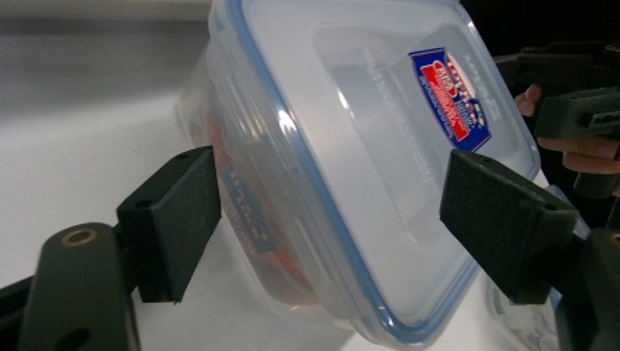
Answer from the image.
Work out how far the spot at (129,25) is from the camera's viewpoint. Its depth is about 0.139 meters.
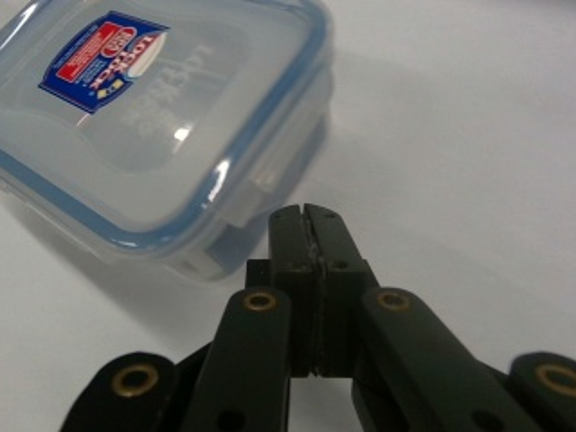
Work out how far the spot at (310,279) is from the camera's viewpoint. Its depth is about 0.076 meters.
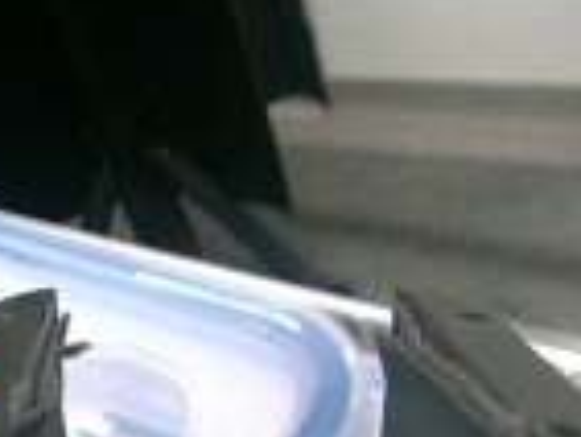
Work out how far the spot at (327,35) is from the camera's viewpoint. Its depth is about 1.888 meters.
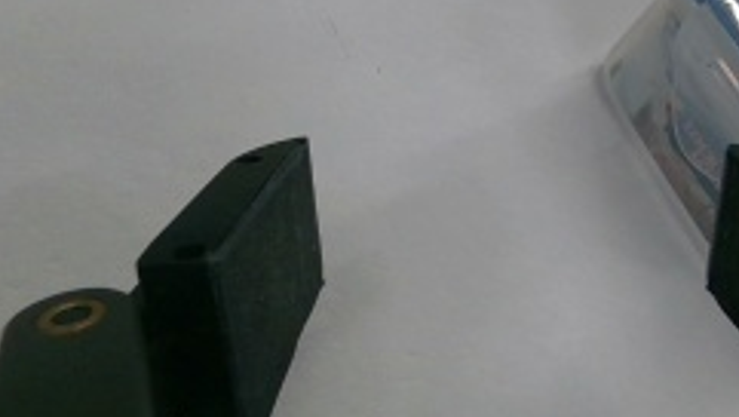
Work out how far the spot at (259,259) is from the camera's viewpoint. Its depth is about 0.086 meters.
